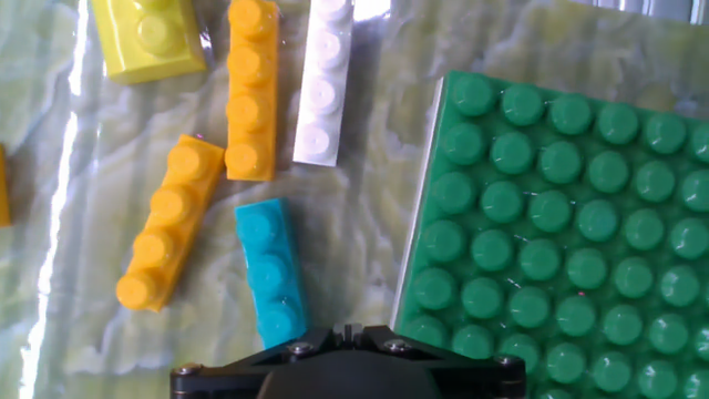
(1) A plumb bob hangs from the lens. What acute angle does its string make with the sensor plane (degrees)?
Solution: Around 87°.
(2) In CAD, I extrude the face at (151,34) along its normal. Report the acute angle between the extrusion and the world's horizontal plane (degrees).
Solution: Around 85°.
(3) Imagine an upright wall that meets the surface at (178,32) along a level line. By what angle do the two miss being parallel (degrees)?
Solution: Around 23°.
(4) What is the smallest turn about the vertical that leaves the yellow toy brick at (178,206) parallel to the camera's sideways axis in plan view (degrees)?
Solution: Around 68°.
